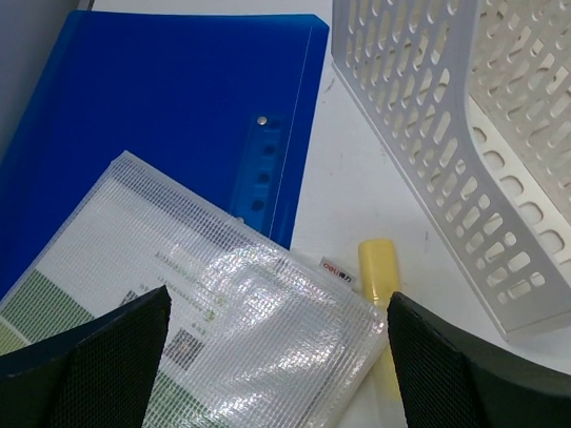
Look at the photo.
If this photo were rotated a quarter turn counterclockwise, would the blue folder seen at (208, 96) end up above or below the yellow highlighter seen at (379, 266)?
Below.
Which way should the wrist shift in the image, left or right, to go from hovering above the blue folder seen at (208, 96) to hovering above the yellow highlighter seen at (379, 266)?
Right.
